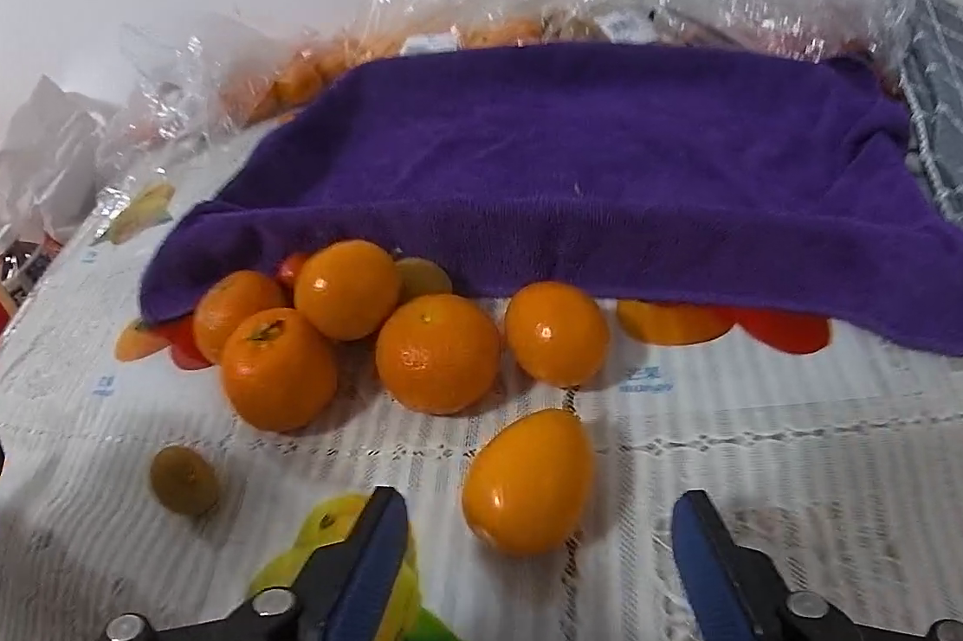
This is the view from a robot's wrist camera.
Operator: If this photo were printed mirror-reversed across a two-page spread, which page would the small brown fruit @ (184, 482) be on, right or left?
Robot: right
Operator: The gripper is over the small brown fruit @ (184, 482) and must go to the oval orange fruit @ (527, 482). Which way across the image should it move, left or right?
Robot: right
